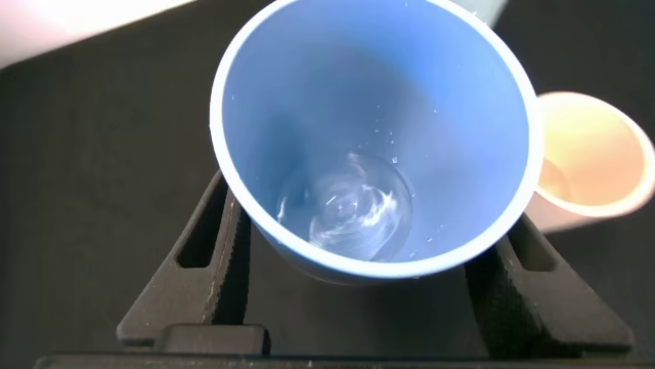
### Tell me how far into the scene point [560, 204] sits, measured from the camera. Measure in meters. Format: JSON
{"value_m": 0.194}

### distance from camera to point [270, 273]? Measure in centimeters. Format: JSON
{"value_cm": 28.1}

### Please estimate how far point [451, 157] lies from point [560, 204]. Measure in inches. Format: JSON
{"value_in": 4.9}

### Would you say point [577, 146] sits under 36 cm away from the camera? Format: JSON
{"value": true}

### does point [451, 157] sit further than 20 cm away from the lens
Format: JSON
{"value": false}

